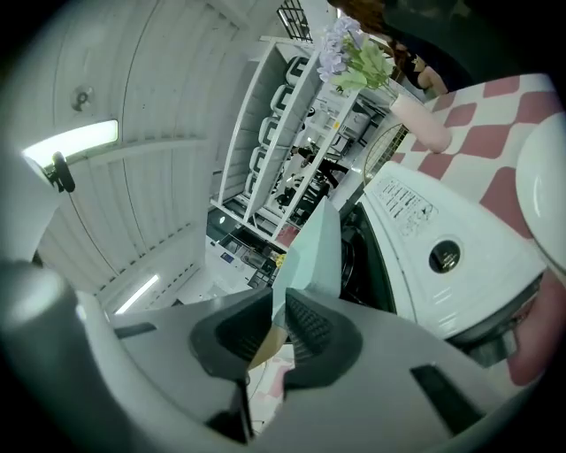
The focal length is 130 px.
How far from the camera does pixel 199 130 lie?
164.8 centimetres

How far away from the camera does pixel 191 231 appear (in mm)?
2777

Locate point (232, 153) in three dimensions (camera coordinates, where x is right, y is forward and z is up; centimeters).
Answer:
(-54.5, 129.5, 77.6)

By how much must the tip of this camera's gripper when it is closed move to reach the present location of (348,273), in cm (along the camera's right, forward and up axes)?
(8.9, 4.6, -0.7)

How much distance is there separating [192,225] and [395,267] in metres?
3.534

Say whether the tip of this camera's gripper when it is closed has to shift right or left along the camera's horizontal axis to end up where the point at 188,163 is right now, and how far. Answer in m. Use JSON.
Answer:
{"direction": "left", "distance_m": 1.571}

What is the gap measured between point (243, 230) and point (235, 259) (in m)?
1.438

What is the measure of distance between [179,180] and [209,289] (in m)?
3.380

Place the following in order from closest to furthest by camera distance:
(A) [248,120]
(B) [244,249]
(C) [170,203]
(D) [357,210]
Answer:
(D) [357,210], (A) [248,120], (C) [170,203], (B) [244,249]

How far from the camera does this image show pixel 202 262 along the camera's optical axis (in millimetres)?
4035

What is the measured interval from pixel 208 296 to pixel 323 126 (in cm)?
811.1

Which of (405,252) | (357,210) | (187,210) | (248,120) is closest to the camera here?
(405,252)

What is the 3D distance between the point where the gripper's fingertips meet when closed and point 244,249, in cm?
534.5

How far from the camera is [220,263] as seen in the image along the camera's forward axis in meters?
4.429

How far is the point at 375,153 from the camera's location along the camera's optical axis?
70.7cm

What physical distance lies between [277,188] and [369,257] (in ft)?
6.344

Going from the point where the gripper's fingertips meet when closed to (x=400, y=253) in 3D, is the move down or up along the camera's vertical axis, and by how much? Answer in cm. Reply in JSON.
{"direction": "up", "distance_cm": 2.8}

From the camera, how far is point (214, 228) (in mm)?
5404

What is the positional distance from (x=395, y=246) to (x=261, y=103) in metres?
1.709

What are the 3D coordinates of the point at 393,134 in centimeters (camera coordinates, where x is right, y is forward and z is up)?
(63.7, 55.4, 52.9)

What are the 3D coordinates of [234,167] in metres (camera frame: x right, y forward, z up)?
(-0.584, 1.512, 0.706)

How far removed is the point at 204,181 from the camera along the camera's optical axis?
243.9 centimetres

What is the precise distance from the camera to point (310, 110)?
1322 millimetres

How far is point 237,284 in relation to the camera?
4143mm

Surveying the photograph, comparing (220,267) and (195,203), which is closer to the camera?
(195,203)

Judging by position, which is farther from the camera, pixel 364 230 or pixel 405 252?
pixel 364 230

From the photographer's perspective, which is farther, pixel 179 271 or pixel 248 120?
pixel 179 271
